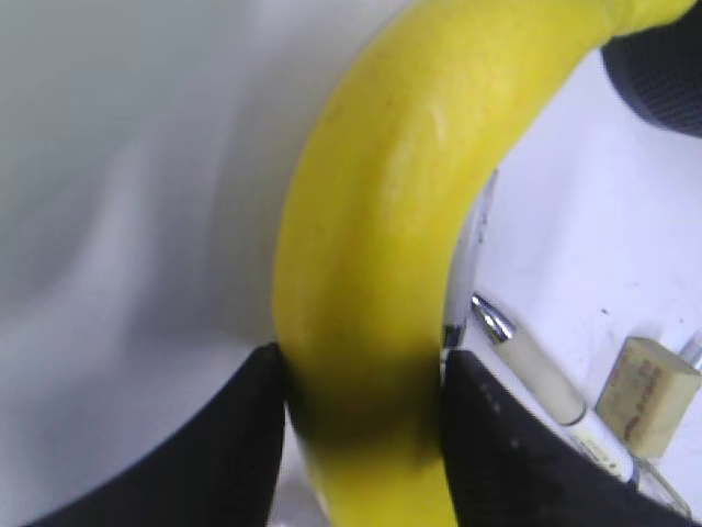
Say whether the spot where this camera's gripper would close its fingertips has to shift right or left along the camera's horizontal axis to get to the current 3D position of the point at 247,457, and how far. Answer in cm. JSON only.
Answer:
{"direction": "left", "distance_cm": 1.9}

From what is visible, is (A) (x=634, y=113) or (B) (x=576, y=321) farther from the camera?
(B) (x=576, y=321)

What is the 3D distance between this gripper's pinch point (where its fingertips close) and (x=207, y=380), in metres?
0.042

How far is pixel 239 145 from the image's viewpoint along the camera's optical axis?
11.7 centimetres

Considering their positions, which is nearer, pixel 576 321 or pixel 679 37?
pixel 679 37

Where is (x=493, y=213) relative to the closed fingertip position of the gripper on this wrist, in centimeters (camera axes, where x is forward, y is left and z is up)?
(2.5, -3.5, 4.3)

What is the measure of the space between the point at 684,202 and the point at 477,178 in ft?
0.345

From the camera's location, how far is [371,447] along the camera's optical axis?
103mm

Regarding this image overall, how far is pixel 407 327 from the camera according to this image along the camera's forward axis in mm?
96

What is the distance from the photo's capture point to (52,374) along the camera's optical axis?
0.123 m

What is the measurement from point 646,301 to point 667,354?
0.017m

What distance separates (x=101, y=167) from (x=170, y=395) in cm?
5.9

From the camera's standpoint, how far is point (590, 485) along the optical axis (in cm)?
7.0

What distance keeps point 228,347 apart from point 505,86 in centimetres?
8.9

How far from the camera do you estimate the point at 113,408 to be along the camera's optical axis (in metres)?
0.131

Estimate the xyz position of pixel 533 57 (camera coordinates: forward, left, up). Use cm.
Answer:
(9.0, -3.0, 3.1)

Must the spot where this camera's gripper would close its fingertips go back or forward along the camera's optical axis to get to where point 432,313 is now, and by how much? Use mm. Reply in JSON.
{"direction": "back", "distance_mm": 20}

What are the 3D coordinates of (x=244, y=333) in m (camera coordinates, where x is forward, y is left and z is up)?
(0.135, 0.027, -0.022)

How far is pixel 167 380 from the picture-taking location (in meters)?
0.133

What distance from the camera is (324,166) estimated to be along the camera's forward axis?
0.304ft

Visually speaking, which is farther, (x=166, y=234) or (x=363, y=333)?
(x=166, y=234)

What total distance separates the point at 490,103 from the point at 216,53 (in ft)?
0.184

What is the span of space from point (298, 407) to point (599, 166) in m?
0.104

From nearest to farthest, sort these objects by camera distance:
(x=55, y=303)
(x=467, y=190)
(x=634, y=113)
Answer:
1. (x=467, y=190)
2. (x=55, y=303)
3. (x=634, y=113)

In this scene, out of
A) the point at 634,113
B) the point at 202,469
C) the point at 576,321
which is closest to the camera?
the point at 202,469

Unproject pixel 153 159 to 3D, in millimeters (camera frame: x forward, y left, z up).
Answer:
(113, 41, 17)

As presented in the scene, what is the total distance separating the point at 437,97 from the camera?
0.283ft
